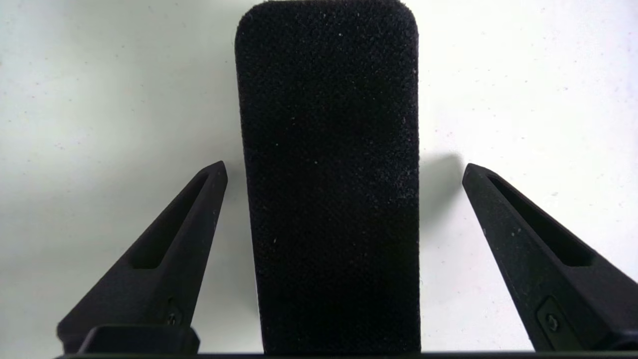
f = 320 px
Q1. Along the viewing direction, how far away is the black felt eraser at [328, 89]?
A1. Along the camera's viewing axis, the black felt eraser at [328, 89] is 96 millimetres out.

